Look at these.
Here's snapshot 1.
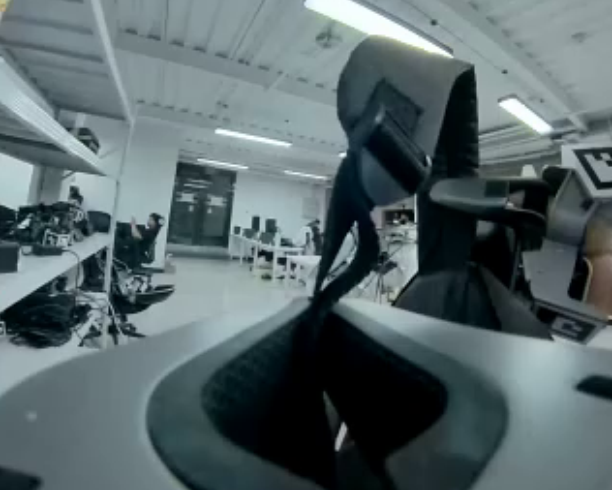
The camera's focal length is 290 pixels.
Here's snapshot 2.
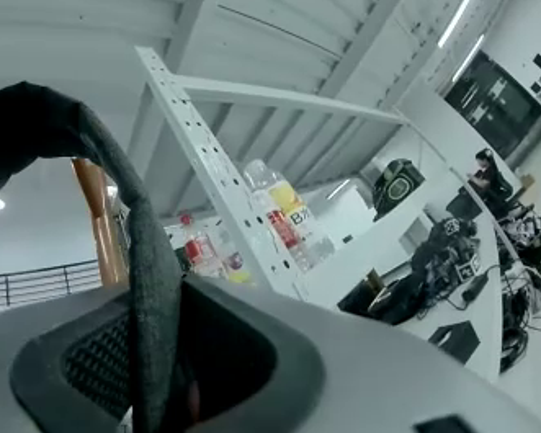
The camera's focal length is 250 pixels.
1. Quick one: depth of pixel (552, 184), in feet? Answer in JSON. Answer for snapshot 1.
{"answer_ft": 0.6}
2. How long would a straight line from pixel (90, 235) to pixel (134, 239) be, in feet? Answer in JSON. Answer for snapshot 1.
{"answer_ft": 10.3}
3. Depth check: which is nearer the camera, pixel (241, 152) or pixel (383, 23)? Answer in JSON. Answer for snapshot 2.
{"answer": "pixel (241, 152)"}
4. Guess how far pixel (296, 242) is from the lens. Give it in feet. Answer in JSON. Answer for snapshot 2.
{"answer_ft": 1.1}
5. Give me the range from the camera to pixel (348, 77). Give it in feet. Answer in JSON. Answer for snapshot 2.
{"answer_ft": 8.0}
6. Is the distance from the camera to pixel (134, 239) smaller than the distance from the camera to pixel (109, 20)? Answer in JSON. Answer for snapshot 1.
{"answer": false}
